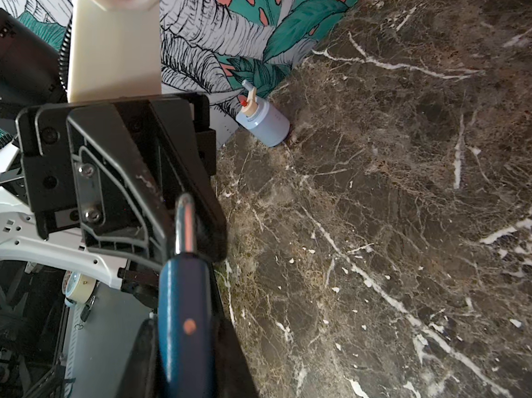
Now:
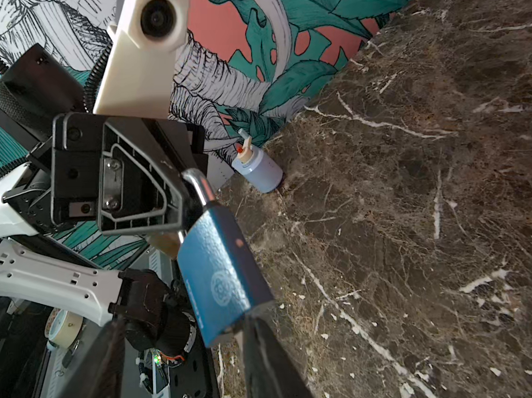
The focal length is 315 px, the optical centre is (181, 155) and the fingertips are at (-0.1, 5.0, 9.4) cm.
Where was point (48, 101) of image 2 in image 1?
[21, 79]
